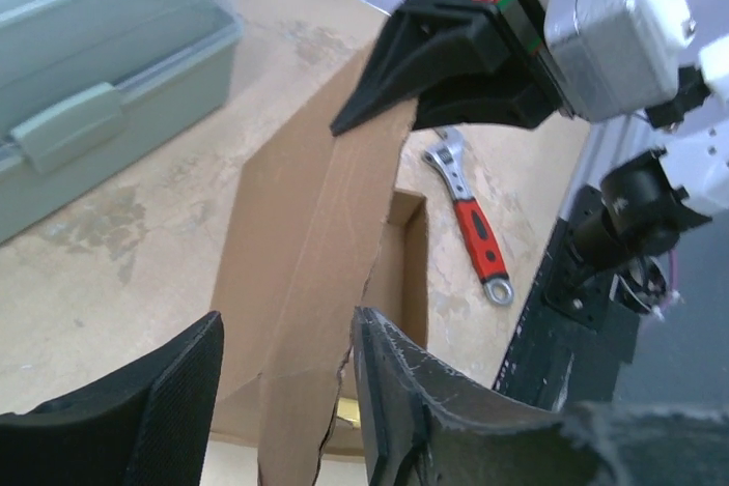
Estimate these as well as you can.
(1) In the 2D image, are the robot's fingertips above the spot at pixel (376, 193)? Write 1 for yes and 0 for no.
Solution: 0
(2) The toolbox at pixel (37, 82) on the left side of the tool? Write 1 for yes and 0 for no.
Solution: 1
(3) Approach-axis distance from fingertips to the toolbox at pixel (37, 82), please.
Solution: 10.1 in
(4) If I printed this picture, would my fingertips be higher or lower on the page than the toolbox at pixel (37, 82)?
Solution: lower
